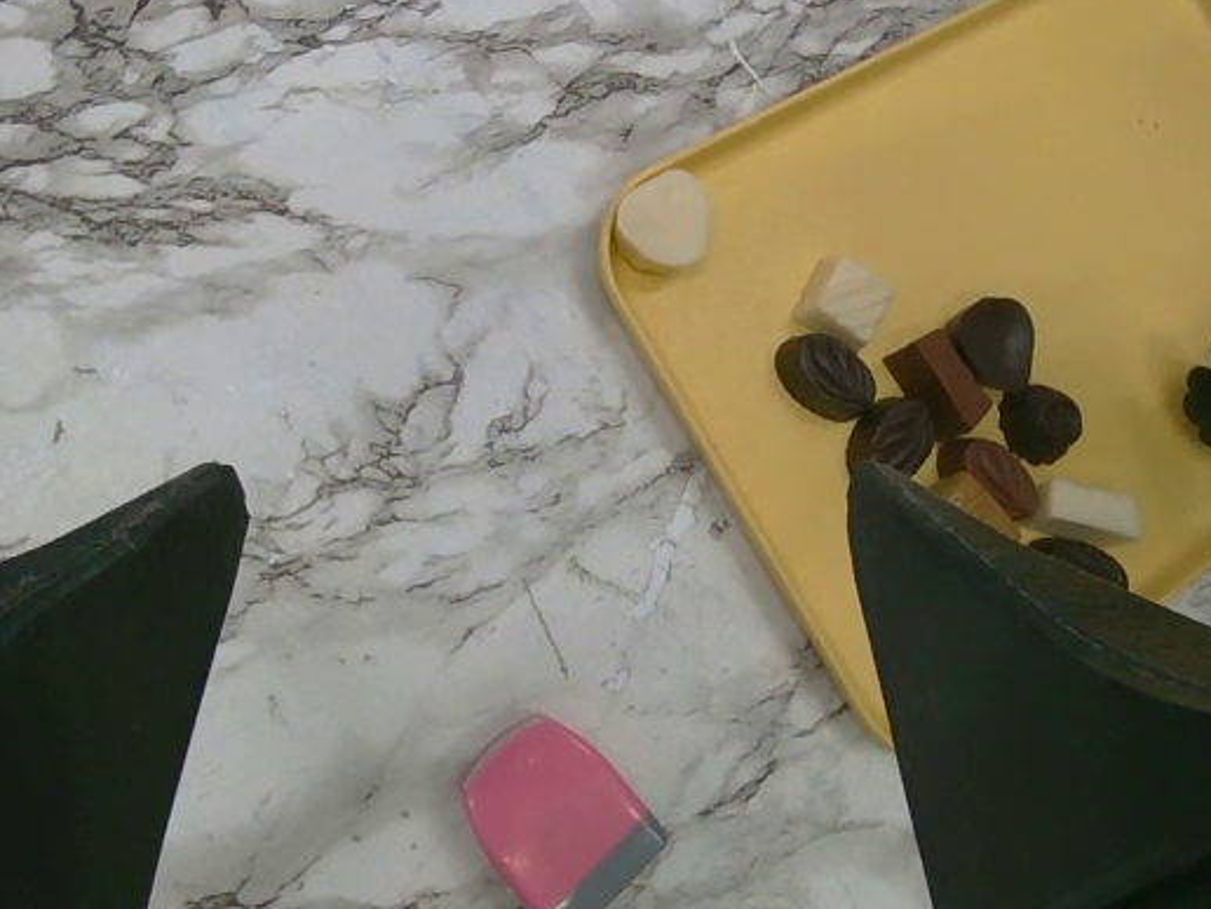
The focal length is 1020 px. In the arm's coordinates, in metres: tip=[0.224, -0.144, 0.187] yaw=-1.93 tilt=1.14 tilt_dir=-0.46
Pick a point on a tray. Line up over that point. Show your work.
Tray: pixel (1069, 158)
Where the gripper would land: (441, 563)
Error right in the picture ≈ 0.239 m
Error up in the picture ≈ 0.157 m
Picture right, in the arm's axes = (cos(yaw), sin(yaw)) = (cos(-1.93), sin(-1.93)) = (-0.352, -0.936)
Picture up, in the arm's axes = (-sin(yaw), cos(yaw)) = (0.936, -0.352)
Move = error right * picture right + error up * picture up = 0.239 * (-0.352, -0.936) + 0.157 * (0.936, -0.352) = (0.063, -0.279) m
New position = tip + move = (0.224, -0.144) + (0.063, -0.279) = (0.287, -0.423) m
Length of the move = sqrt(0.063^2 + (-0.279)^2) = 0.286 m
Lined up to begin with (within 0.02 m)? 0.286 >= 0.02, so no
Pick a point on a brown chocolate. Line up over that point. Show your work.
Brown chocolate: pixel (930, 374)
Where the gripper would land: (441, 563)
Error right in the picture ≈ 0.160 m
Error up in the picture ≈ 0.062 m
Picture right, in the arm's axes = (cos(yaw), sin(yaw)) = (cos(-1.93), sin(-1.93)) = (-0.352, -0.936)
Picture up, in the arm's axes = (-sin(yaw), cos(yaw)) = (0.936, -0.352)
Move = error right * picture right + error up * picture up = 0.160 * (-0.352, -0.936) + 0.062 * (0.936, -0.352) = (0.002, -0.172) m
New position = tip + move = (0.224, -0.144) + (0.002, -0.172) = (0.226, -0.316) m
Length of the move = sqrt(0.002^2 + (-0.172)^2) = 0.172 m
Lined up to begin with (within 0.02 m)? 0.172 >= 0.02, so no
